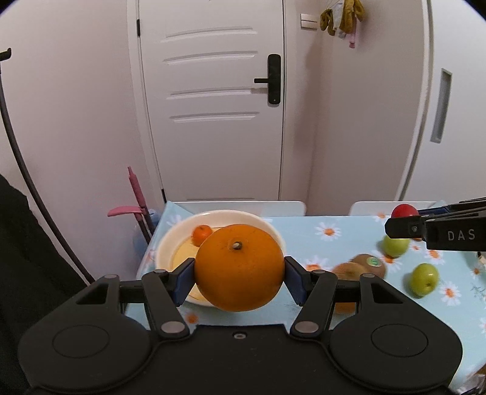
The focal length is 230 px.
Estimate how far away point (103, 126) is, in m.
0.82
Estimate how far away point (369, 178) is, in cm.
64.9
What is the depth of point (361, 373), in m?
0.04
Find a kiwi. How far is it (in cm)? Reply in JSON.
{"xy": [373, 265], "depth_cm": 29.6}
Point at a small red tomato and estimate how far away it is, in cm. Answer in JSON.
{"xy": [402, 210], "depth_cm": 16.6}
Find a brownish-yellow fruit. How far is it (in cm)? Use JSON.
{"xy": [238, 265], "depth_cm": 12.2}
